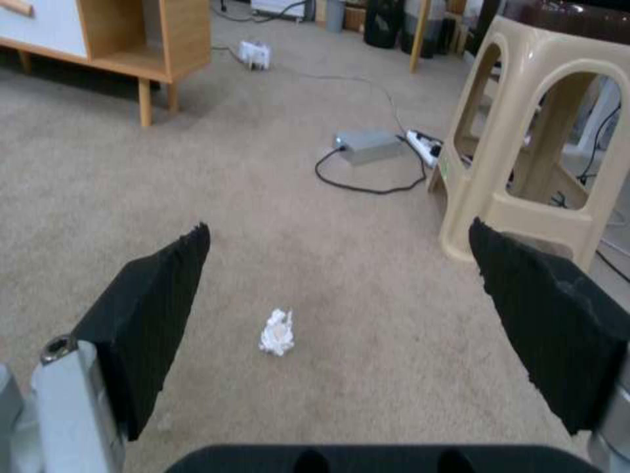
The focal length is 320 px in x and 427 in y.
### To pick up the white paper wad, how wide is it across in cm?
5.5

